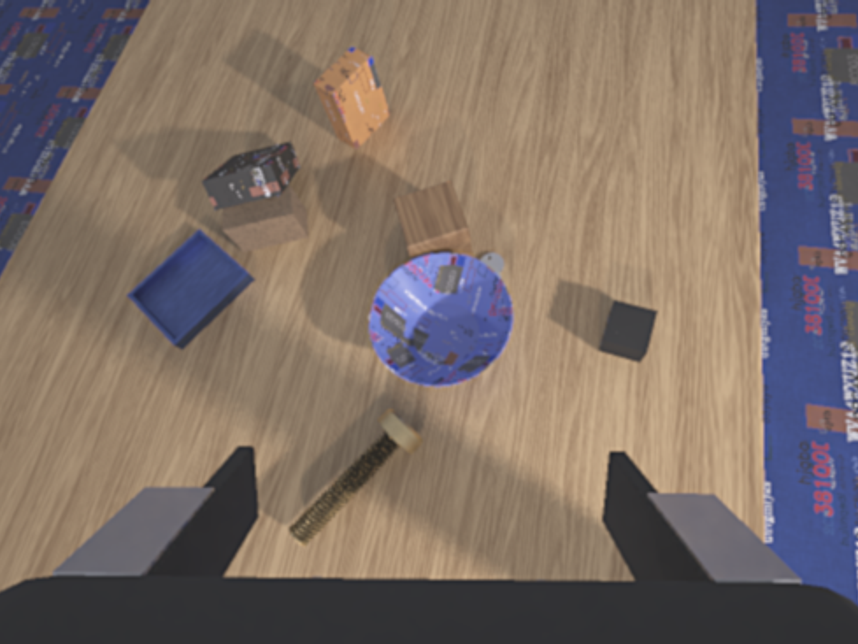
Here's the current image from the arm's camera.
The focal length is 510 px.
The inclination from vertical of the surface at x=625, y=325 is 90 degrees.
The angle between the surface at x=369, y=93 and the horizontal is 90 degrees.
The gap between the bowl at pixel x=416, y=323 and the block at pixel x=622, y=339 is 7.2 centimetres.
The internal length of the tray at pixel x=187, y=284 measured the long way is 8.5 centimetres.
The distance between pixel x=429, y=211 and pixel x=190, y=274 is 25.0 centimetres.
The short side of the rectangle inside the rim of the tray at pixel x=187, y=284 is 7.3 centimetres.
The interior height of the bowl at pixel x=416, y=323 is 3.8 centimetres.
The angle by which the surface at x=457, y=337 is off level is 0 degrees.
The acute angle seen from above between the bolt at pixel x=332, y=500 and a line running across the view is 45 degrees.
